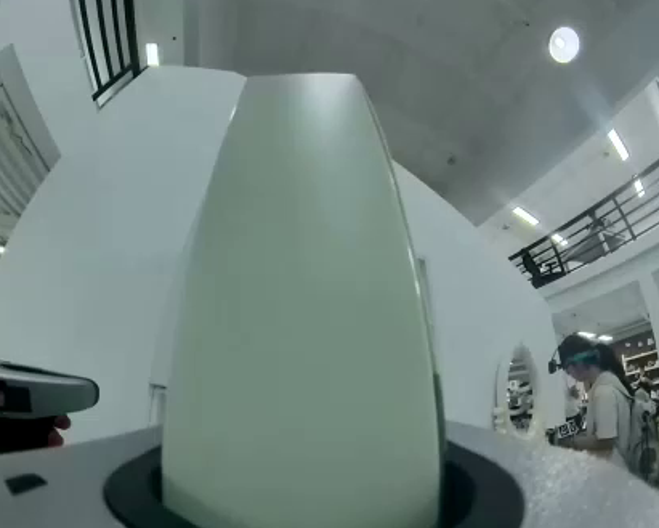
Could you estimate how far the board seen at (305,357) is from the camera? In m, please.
0.07
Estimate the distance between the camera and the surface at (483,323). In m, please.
1.42
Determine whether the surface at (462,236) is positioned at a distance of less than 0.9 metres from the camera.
no
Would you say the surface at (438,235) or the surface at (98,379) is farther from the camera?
surface at (438,235)
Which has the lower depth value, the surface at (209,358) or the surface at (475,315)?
surface at (209,358)
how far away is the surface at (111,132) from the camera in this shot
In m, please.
1.12
